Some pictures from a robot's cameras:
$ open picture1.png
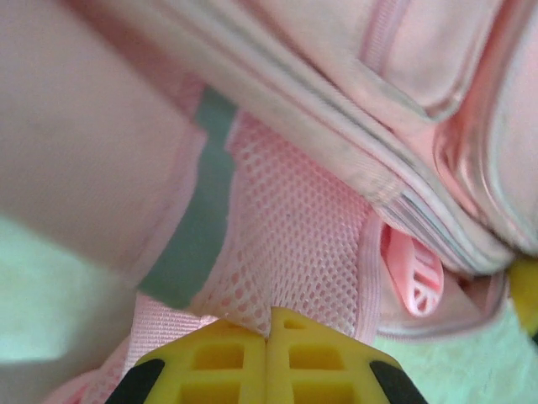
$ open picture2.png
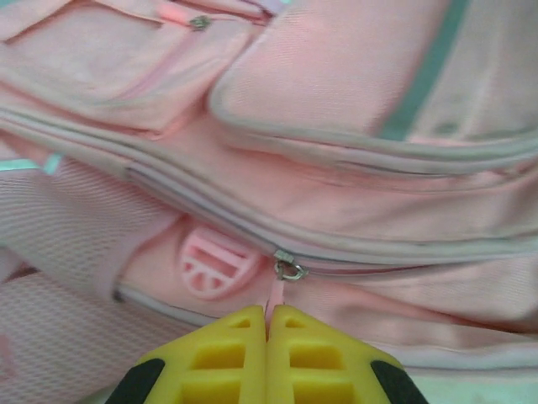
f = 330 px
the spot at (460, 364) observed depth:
110 mm
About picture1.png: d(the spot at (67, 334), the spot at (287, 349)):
101 mm
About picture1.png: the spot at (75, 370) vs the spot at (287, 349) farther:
the spot at (75, 370)
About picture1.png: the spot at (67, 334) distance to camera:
126 mm
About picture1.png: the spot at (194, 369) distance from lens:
62 mm
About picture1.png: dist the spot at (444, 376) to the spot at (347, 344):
252 mm
